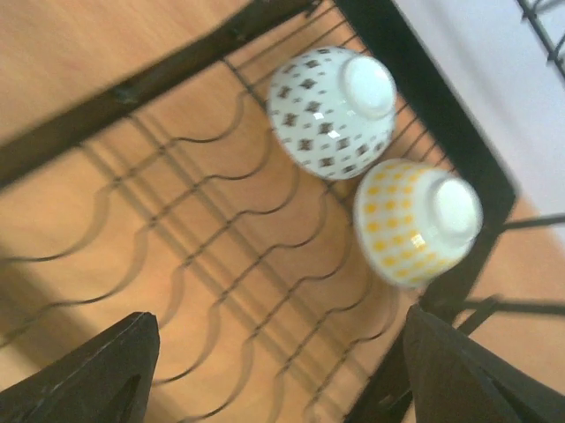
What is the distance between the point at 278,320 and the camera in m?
0.280

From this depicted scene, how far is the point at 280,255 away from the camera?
29.1 cm

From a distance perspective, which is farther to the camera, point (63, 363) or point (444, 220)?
point (444, 220)

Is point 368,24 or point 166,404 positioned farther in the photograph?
point 368,24

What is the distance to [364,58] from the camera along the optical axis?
0.267 m

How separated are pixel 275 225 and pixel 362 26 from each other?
0.220 metres

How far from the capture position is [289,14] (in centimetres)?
30.2

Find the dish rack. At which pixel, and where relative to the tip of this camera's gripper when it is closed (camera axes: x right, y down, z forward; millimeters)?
(424, 97), offset (146, -147, 254)

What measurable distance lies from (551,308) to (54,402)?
10.54 inches

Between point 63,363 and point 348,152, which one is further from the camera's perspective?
point 348,152

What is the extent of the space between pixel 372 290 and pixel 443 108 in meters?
0.194

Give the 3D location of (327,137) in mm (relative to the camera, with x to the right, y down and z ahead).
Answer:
(36, -55, 264)

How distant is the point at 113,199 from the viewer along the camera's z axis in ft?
0.802

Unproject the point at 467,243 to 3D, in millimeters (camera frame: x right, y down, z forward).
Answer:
(157, 29, 289)

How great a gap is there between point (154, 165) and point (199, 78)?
0.271 ft

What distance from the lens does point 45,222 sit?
0.224 metres

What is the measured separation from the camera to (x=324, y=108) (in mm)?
258

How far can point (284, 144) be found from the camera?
0.933ft
